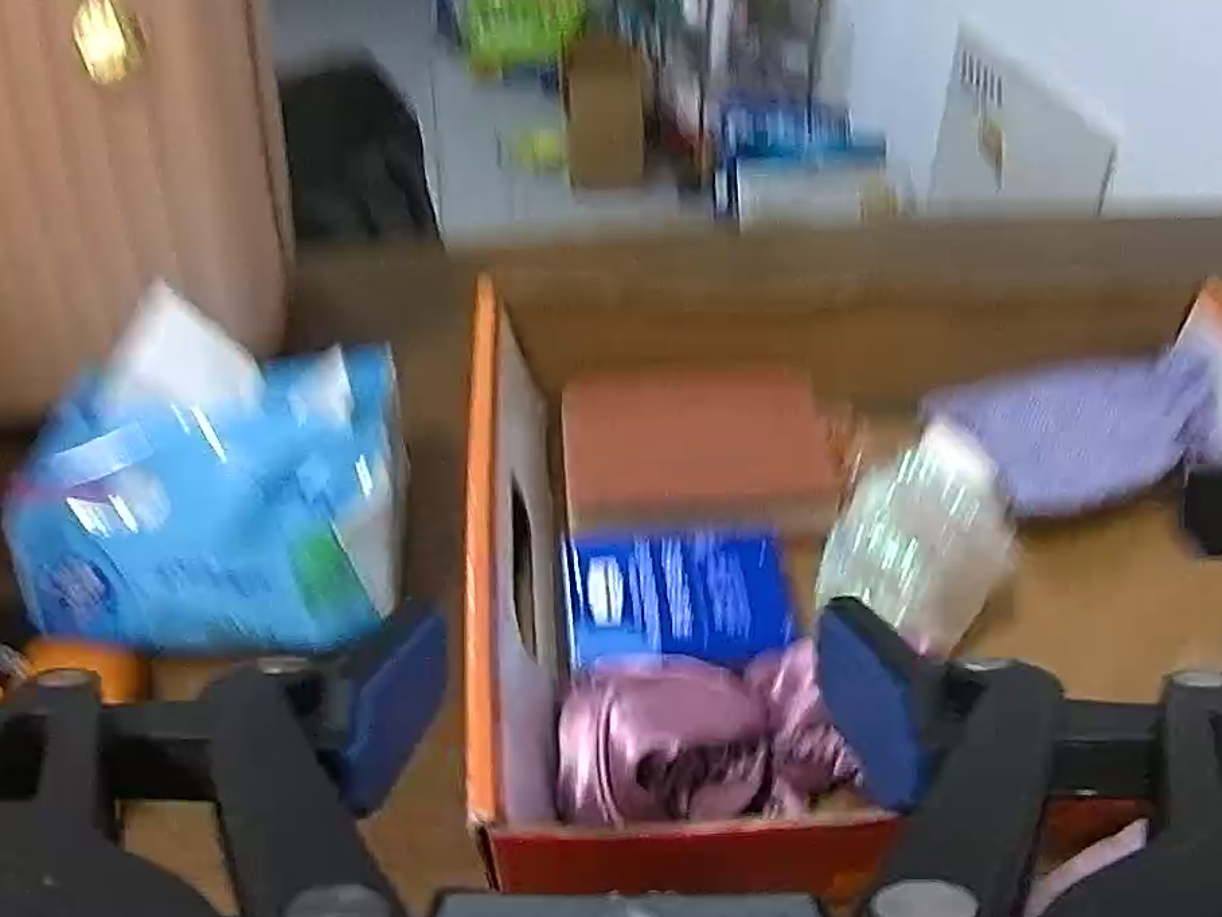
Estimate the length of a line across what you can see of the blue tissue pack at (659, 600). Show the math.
Actual size ~ 7.3 cm
Endpoints: (566, 602), (791, 598)
Apparent size = sqrt((791 - 566)**2 + (602 - 598)**2) = 225 px
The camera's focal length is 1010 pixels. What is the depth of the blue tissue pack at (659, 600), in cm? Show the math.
Distance = focal length * actual size / apparent size = 1010 * 7.3 / 225 = 32.8 cm
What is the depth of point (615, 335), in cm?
39.1
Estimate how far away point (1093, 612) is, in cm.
34.5
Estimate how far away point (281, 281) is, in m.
0.417
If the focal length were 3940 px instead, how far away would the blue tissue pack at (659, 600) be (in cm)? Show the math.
Distance = focal length * actual size / apparent size = 3940 * 7.3 / 225 = 127.8 cm
